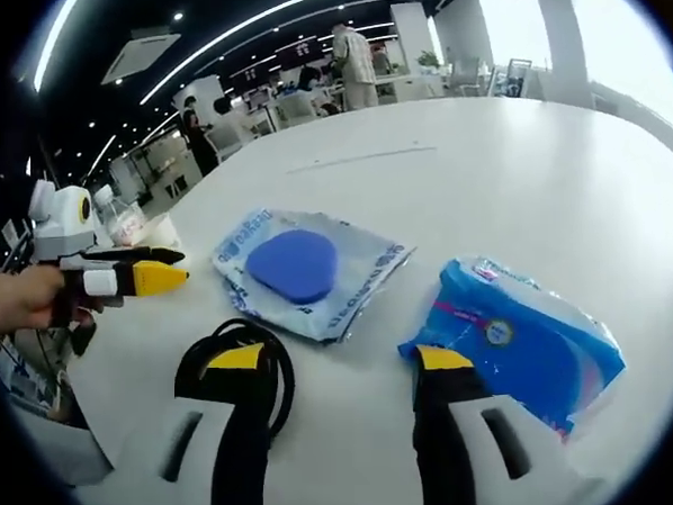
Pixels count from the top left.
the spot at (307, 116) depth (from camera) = 2.43 meters
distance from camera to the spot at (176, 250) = 0.28 meters
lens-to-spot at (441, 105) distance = 0.64 meters
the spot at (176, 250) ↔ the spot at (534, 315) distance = 0.37 meters
